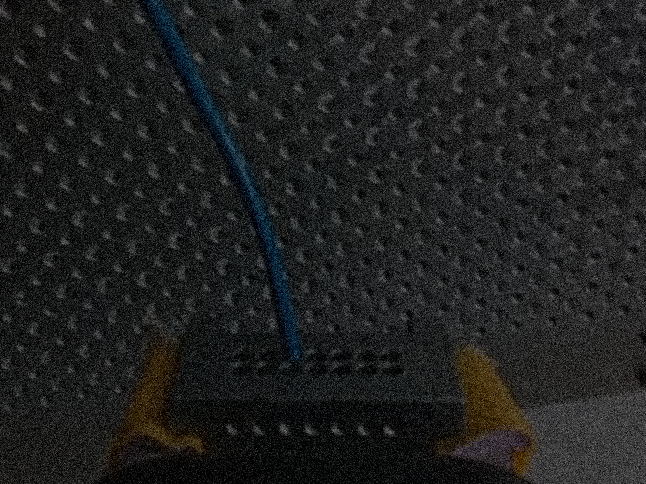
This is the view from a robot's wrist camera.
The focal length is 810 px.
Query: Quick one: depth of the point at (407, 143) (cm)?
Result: 37.4 centimetres
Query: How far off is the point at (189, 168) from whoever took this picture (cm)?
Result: 36.7 centimetres
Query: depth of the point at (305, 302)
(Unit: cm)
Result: 42.0 centimetres
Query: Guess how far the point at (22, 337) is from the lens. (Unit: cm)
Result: 41.0 centimetres
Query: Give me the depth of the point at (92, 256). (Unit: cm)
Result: 39.0 centimetres
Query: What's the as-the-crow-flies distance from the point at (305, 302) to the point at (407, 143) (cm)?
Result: 10.2 centimetres
